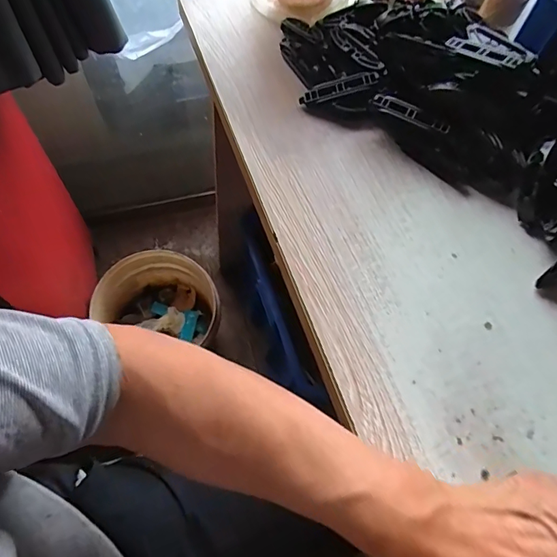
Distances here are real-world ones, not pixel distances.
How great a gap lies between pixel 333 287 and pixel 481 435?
153 mm

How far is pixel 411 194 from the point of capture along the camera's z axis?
1.430ft

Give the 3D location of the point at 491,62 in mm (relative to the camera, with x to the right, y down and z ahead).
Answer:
(198, -203, 423)

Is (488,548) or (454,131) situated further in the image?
(454,131)

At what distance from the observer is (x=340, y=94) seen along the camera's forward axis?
45.2 centimetres

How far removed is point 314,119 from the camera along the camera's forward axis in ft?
1.529

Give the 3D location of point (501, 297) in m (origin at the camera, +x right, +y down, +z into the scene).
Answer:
(0.188, 0.014, 0.404)

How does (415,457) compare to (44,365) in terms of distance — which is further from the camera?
(415,457)

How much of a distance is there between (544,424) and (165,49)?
0.976m

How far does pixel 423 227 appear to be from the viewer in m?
0.420

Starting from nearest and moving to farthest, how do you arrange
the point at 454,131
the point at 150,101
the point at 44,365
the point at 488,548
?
1. the point at 44,365
2. the point at 488,548
3. the point at 454,131
4. the point at 150,101

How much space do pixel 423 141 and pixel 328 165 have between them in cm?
9.2

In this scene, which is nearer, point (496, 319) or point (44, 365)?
point (44, 365)

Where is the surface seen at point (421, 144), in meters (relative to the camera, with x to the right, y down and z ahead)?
(0.138, -0.132, 0.440)

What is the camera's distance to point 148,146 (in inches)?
48.85

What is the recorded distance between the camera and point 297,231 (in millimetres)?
408

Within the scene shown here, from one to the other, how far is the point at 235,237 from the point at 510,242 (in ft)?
2.573

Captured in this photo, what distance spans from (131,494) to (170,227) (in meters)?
0.878

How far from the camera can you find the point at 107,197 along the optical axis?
4.348 ft

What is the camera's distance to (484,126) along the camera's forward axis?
1.376 feet

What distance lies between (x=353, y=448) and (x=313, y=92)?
0.343m

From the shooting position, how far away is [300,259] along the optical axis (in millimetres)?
398

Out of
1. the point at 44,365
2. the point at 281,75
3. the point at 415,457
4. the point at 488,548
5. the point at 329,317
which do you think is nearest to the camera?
the point at 44,365
